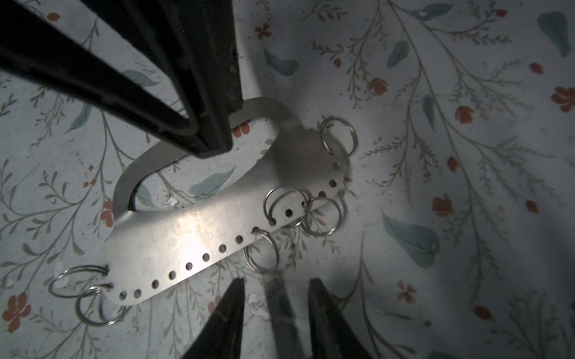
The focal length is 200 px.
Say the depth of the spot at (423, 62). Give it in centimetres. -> Approx. 13.2 centimetres
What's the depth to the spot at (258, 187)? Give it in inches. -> Approx. 4.9 inches
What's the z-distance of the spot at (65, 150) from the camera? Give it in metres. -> Approx. 0.139 metres
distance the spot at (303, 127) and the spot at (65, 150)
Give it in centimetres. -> Approx. 16.3 centimetres
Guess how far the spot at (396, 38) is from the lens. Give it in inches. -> Approx. 5.4 inches
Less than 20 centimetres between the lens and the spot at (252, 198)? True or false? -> True
